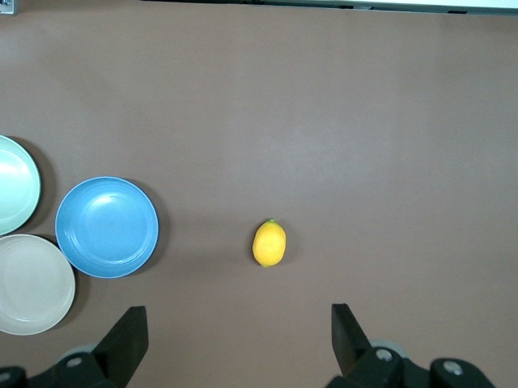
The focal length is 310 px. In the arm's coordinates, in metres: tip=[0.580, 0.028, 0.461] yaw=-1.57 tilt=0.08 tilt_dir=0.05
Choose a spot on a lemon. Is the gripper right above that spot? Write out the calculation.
Lemon: at (269, 246)
Spot straight below the gripper: (254, 217)
Gap right in the image: about 0.026 m
Gap up in the image: about -0.048 m
Image right, in the arm's axes = (cos(yaw), sin(yaw)) = (cos(-1.57), sin(-1.57)) = (0.001, -1.000)
Image up, in the arm's axes = (-sin(yaw), cos(yaw)) = (1.000, 0.001)
Move = gap right * image right + gap up * image up = 0.026 * (0.001, -1.000) + (-0.048) * (1.000, 0.001) = (-0.048, -0.026) m
New position = tip + move = (0.580, 0.028) + (-0.048, -0.026) = (0.532, 0.002) m
Distance to move = sqrt((-0.048)^2 + (-0.026)^2) = 0.055 m
Lined up (within 0.02 m)? 0.055 >= 0.02, so no
